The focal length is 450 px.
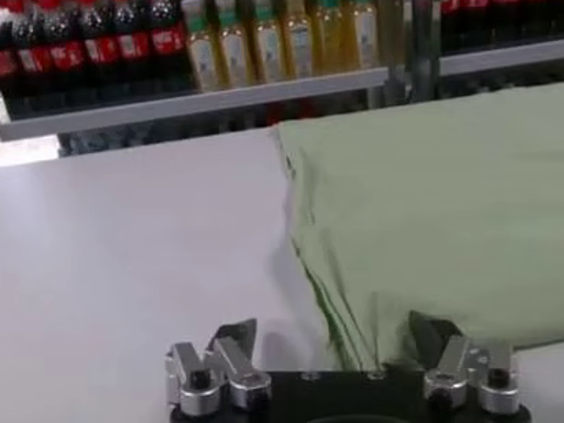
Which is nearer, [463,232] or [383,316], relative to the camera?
[383,316]

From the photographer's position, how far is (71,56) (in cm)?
98.4

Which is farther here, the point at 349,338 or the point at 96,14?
the point at 96,14

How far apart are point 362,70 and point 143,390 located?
92.9 cm

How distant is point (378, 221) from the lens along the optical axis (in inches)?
12.87

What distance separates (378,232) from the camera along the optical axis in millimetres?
315

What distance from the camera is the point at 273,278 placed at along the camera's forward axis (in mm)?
291

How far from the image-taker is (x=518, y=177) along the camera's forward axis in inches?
13.97

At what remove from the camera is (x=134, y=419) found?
0.698ft

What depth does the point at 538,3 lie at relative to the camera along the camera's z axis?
99.3 centimetres

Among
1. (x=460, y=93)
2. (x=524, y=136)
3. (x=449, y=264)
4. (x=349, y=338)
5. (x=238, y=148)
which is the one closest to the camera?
(x=349, y=338)

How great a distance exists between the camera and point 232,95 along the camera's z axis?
1.021m

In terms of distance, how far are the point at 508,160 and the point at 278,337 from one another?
0.267 m

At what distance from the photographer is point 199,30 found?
38.84 inches

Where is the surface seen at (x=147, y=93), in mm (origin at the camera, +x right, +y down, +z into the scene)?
(-302, -264, 1040)

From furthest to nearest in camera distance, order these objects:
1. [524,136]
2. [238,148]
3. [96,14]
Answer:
1. [96,14]
2. [238,148]
3. [524,136]

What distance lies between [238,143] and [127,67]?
0.631 metres

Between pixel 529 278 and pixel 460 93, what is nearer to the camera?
pixel 529 278

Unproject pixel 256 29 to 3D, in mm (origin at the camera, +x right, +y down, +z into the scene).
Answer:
(-53, -394, 992)

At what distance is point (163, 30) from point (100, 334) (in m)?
0.852

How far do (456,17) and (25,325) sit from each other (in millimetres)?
1037

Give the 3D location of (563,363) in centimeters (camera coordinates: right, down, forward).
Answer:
(13.6, 7.3, 20.8)

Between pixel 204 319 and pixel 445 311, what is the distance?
0.137 m
